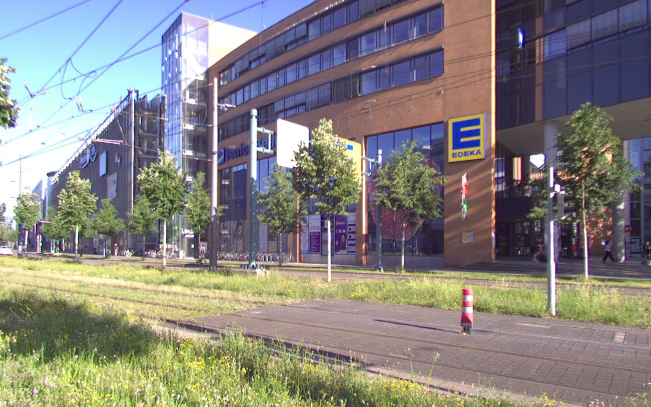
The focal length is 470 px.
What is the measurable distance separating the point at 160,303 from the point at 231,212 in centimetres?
4047

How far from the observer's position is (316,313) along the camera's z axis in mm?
11239

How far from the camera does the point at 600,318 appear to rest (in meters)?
11.0

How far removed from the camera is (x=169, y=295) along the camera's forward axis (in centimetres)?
1511

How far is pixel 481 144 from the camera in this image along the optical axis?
33.4 m

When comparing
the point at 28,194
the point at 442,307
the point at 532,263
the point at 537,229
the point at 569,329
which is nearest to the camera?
the point at 569,329

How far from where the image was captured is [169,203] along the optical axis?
24.6 m

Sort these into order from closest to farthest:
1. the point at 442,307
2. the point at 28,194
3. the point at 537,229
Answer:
the point at 442,307, the point at 537,229, the point at 28,194

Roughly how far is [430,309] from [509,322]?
2.40 meters

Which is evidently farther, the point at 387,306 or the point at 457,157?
the point at 457,157

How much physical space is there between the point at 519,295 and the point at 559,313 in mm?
2344

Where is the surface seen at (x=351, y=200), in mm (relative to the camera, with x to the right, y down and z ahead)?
(945, -106, 17725)

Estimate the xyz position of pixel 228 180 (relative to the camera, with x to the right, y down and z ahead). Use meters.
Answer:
(-11.87, -2.69, 56.98)

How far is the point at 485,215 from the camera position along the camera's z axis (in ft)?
109

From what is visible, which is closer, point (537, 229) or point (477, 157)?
point (477, 157)

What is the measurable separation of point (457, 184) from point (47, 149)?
85.9ft

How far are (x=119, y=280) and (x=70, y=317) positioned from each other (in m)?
12.6

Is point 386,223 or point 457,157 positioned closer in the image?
point 457,157

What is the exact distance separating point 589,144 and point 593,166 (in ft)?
3.45

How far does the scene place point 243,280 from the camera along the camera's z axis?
58.1 ft

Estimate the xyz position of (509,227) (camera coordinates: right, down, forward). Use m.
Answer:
(16.72, 2.22, 45.07)

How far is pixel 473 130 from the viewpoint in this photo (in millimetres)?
33720

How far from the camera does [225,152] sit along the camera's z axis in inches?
2123
